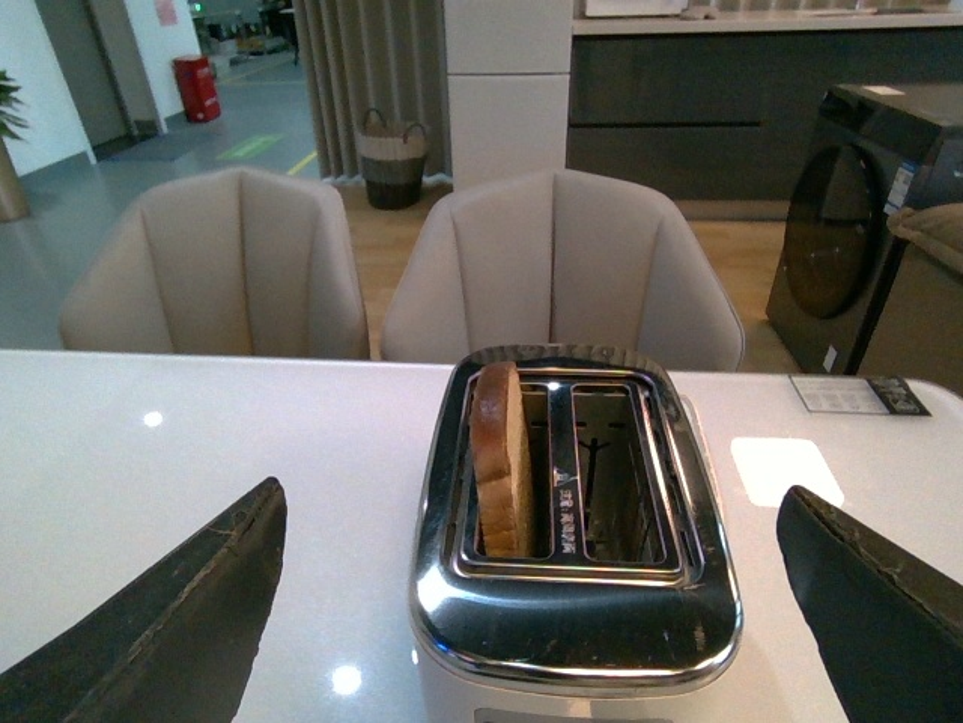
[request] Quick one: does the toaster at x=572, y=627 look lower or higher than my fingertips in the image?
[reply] Lower
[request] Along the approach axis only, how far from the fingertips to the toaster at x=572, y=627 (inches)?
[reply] ~3.4 in
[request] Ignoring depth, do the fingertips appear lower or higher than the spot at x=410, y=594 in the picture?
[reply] Higher
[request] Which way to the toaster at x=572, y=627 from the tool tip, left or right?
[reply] Right
